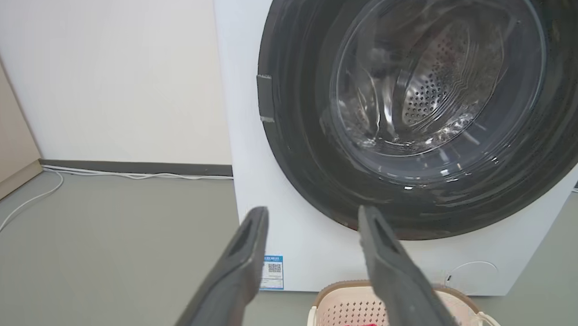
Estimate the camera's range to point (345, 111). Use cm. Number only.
44.3
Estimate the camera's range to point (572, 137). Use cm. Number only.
37.8
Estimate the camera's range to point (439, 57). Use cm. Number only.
41.8
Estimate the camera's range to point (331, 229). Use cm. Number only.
53.9
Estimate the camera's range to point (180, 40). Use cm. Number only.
102.7
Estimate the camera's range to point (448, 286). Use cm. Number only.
60.7
